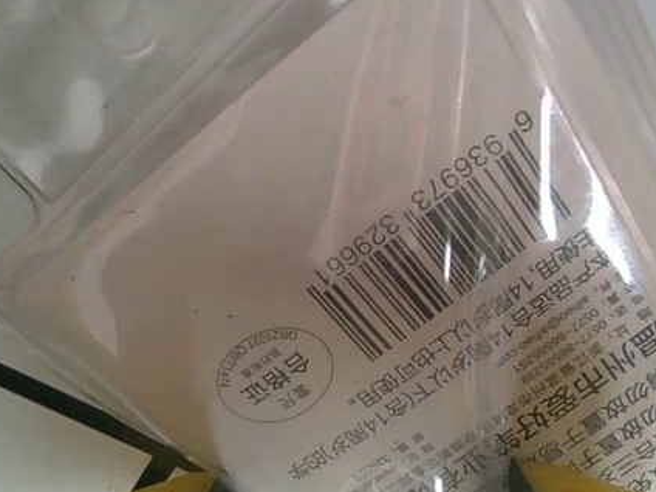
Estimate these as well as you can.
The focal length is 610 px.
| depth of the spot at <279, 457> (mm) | 84 |
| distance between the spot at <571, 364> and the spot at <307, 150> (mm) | 44 |
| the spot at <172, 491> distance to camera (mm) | 80 |
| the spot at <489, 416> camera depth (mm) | 81 |
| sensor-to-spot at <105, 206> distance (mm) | 76 |
